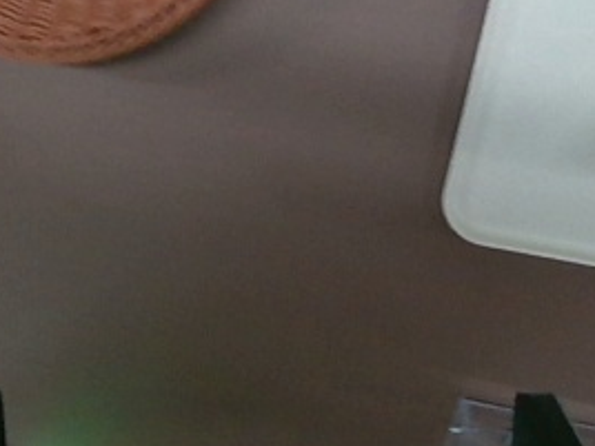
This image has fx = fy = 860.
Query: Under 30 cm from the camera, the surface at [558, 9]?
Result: No.
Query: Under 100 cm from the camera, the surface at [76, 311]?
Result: Yes.
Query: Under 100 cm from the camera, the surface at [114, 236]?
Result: Yes.
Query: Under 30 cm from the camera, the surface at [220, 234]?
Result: No.
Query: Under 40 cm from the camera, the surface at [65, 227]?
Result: No.
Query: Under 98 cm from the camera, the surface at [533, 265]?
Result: Yes.
